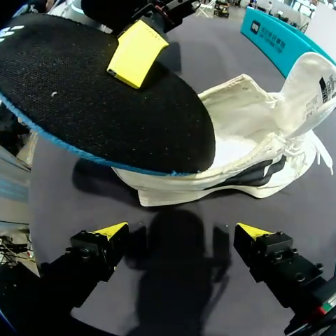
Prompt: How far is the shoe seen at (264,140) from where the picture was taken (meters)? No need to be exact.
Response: Approximately 0.08 meters.

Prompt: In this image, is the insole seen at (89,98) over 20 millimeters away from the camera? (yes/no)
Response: yes

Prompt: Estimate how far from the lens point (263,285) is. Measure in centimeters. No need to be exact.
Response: I'd estimate 13 centimeters.

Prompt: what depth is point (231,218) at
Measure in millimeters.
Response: Roughly 168 millimeters from the viewpoint.

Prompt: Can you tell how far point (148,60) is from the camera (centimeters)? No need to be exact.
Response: Looks like 6 centimeters.

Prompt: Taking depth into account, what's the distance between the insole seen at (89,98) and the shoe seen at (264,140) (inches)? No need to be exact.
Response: Roughly 4 inches.

